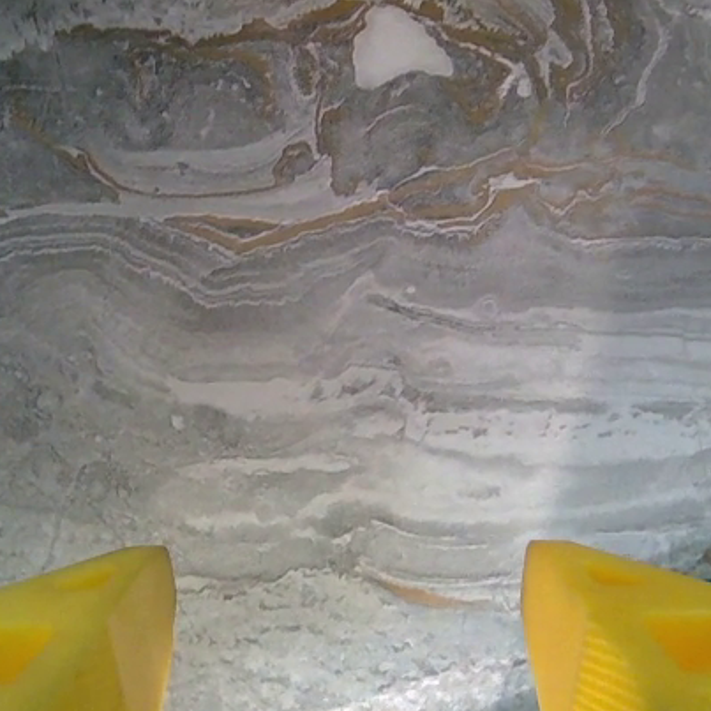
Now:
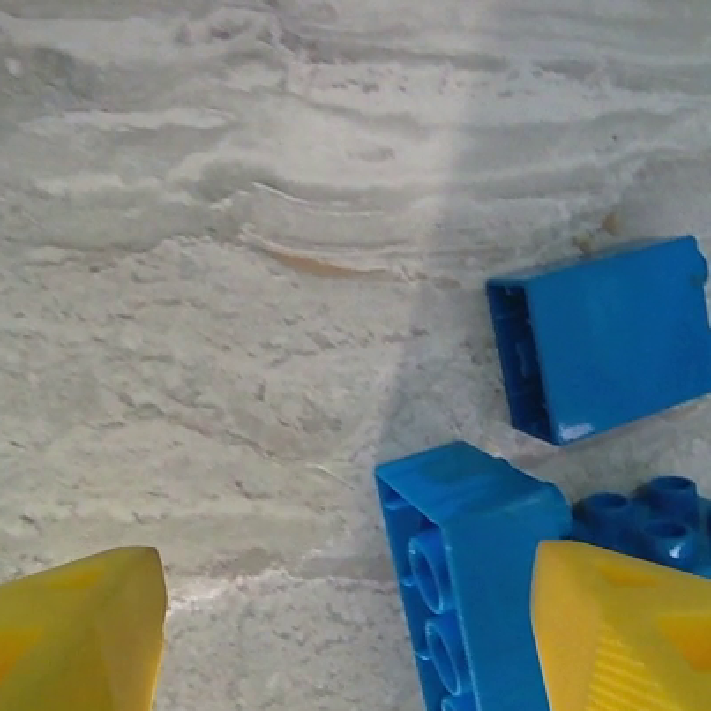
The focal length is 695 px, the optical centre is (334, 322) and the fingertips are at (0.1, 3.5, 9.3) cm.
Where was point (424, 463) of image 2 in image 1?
out of view
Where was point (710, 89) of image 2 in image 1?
out of view
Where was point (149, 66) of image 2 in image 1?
[288, 418]
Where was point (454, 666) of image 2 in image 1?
out of view
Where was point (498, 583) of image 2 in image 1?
out of view
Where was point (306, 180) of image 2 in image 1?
[418, 517]
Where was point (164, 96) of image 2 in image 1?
[299, 444]
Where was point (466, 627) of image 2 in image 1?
out of view
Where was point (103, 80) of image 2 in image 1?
[249, 431]
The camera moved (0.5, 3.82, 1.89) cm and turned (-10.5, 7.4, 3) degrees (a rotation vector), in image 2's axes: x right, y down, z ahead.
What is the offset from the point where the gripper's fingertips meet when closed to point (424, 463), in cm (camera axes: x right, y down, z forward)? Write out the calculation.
In image 1: out of view, so can't triangulate
Depth ≈ 12.9 cm
Right of the camera = (x - centre x) * depth / focal length = (424 - 334) * 12.9 / 695 = 1.7 cm
Down from the camera = (y - centre y) * depth / focal length = (463 - 322) * 12.9 / 695 = 2.6 cm
From the fingertips = (right, down, depth) - fingertips = (1.7, 2.6, 12.9) - (0.1, 3.5, 9.3) = (1.6, -0.9, 3.6) cm
Between the fingers? no
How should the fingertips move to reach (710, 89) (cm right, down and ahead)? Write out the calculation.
In image 1: out of view, so can't triangulate
Depth ≈ 14.8 cm
Right of the camera = (x - centre x) * depth / focal length = (710 - 334) * 14.8 / 695 = 8.0 cm
Down from the camera = (y - centre y) * depth / focal length = (89 - 322) * 14.8 / 695 = -5.0 cm
From the fingertips = (right, down, depth) - fingertips = (8.0, -5.0, 14.8) - (0.1, 3.5, 9.3) = (7.9, -8.5, 5.5) cm
Between the fingers? no
